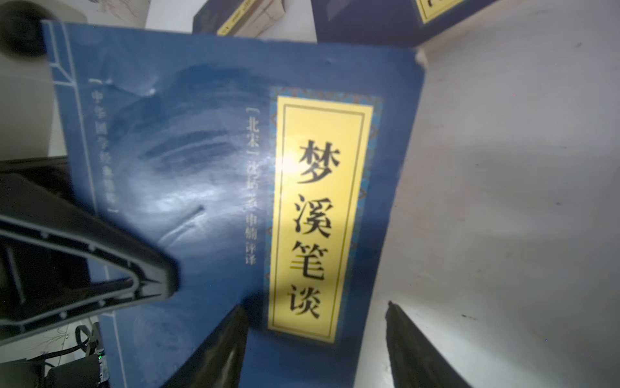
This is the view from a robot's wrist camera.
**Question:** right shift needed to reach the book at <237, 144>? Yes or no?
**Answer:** No.

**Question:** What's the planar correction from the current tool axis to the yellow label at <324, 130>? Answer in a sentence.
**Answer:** Translate 4 millimetres to the right and 73 millimetres up.

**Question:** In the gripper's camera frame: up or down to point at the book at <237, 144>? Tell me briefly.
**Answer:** In the picture, up.

